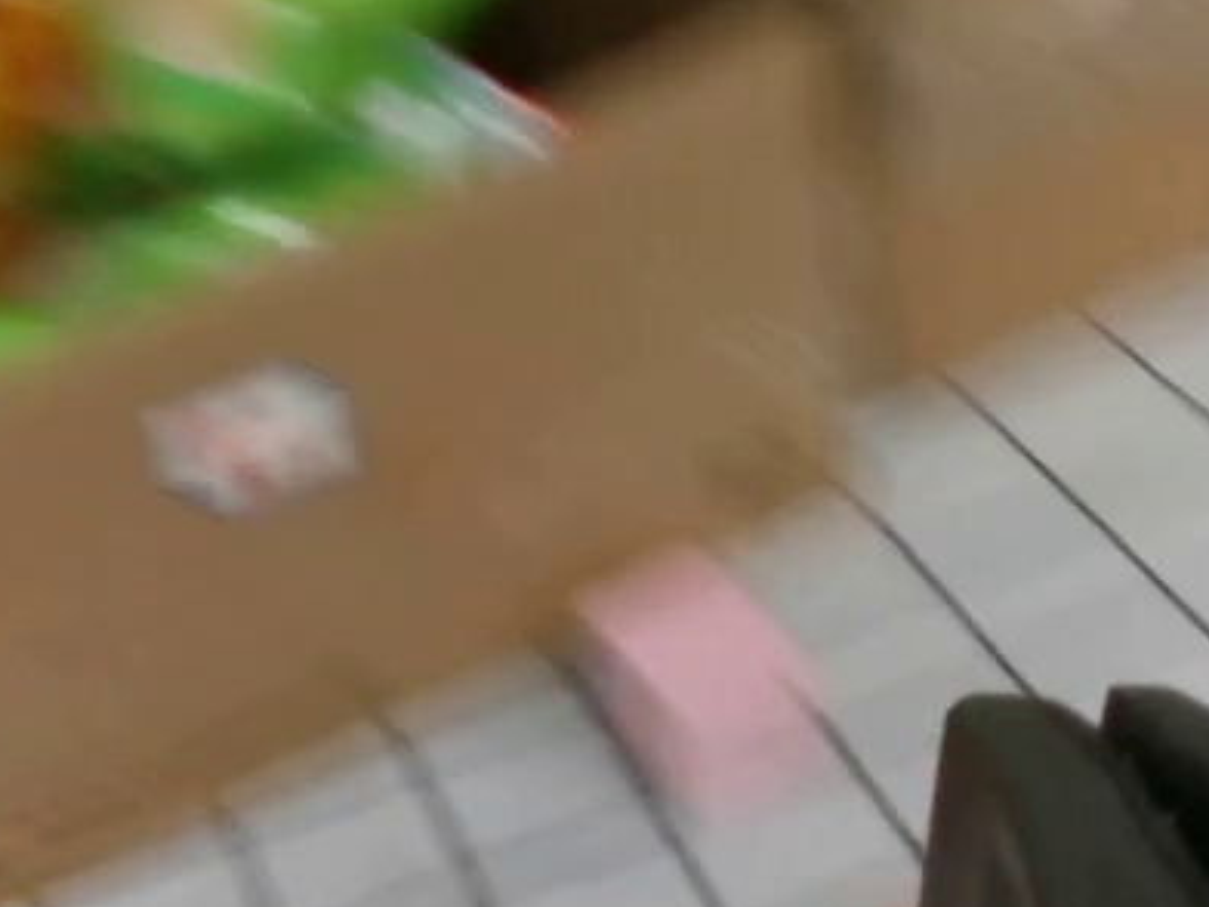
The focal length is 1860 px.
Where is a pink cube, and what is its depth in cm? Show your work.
Location: (701, 674)
Opposite edges: (645, 564), (761, 796)
Size in pixels = sqrt((761 - 645)^2 + (796 - 564)^2) = 259 px
True size ≈ 6.5 cm
Distance from the camera = focal length * true size / size in pixels = 1860 * 6.5 / 259 = 46.7 cm
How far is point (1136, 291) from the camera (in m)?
0.538
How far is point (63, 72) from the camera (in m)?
0.478
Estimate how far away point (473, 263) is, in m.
0.406
